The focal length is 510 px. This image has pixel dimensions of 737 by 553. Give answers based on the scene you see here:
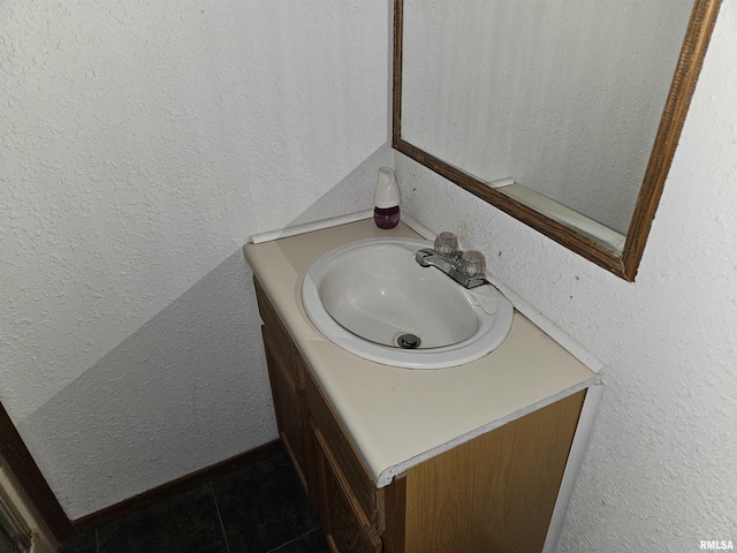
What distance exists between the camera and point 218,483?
1.66 metres

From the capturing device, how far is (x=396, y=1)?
1.20 m

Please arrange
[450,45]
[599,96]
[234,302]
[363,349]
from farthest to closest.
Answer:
[234,302] > [450,45] > [363,349] > [599,96]

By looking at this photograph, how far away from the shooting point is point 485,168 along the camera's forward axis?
1.10 metres

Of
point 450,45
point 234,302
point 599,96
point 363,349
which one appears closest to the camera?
point 599,96

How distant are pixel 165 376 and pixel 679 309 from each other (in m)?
1.25

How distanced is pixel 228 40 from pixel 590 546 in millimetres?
1305

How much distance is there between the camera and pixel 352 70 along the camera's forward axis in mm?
1265

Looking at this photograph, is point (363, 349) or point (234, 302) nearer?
point (363, 349)

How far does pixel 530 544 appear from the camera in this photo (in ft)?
3.66

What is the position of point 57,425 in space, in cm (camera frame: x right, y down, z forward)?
(-83, 39, 135)

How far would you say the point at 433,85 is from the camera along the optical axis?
1.24 meters

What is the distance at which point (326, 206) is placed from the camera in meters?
1.41

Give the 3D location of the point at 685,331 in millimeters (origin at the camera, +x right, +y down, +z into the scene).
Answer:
(461, 79, 742)

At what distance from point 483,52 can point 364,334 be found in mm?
670

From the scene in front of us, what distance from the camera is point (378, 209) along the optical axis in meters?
1.38

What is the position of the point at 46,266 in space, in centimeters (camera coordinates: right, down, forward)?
(-73, -2, 116)

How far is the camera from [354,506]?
97cm

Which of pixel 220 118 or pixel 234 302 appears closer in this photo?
pixel 220 118

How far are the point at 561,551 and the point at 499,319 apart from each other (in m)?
0.56

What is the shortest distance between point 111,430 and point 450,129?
1220 millimetres

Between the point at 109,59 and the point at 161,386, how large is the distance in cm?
85

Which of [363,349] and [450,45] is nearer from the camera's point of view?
[363,349]
